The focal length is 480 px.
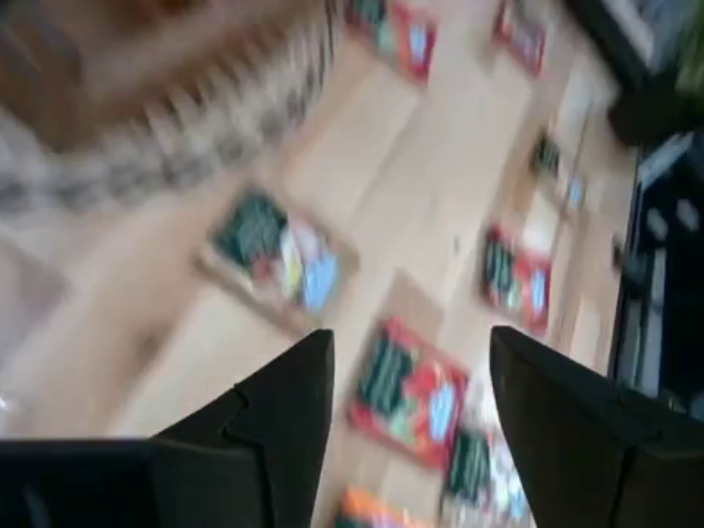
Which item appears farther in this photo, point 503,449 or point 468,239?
point 468,239

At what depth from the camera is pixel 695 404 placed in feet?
4.367

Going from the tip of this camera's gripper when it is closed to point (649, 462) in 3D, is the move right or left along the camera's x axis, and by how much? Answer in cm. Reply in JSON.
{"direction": "right", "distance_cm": 2.0}

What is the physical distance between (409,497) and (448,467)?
0.103 ft

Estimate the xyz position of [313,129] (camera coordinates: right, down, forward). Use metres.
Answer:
(-0.023, -0.080, 0.287)

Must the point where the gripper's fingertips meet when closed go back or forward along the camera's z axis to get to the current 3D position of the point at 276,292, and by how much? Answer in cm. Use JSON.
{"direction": "forward", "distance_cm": 13.4}

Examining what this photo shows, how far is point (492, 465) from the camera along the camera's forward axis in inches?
11.71

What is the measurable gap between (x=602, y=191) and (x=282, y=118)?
36.4 cm

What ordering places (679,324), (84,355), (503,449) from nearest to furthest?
(84,355)
(503,449)
(679,324)

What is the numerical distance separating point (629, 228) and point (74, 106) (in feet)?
1.686

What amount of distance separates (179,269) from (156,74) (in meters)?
0.084

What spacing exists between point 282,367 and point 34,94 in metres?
0.158

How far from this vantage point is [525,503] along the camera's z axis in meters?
0.306

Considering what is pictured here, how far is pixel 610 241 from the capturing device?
467 mm

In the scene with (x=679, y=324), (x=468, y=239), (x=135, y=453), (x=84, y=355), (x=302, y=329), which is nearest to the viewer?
(x=135, y=453)

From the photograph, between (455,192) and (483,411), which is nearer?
(483,411)

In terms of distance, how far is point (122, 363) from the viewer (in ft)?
0.656

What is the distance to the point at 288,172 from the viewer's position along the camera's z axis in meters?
0.270

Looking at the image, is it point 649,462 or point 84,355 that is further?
point 84,355

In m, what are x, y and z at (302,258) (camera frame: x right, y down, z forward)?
(-0.026, -0.003, 0.257)

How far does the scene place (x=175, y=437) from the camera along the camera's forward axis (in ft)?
0.201

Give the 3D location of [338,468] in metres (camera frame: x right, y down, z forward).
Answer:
(-0.007, 0.104, 0.242)

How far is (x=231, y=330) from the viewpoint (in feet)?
0.751

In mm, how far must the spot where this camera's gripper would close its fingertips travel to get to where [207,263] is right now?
147

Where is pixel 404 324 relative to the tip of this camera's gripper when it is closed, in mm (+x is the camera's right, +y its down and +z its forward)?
(17, 17, 180)

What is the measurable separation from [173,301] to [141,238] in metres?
0.032

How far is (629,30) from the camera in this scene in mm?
575
